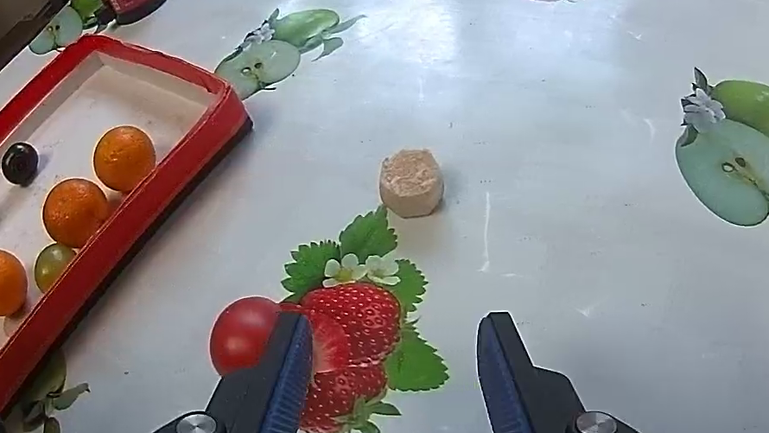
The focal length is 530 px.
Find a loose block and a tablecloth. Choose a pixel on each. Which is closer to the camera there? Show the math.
Loose block: at (412, 184), depth ≈ 20.5 cm
Tablecloth: at (550, 79), depth ≈ 24.8 cm
Depths: 20.5 < 24.8
Closer: loose block
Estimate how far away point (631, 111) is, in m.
0.224
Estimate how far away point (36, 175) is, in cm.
29.9
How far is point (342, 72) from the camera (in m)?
0.286
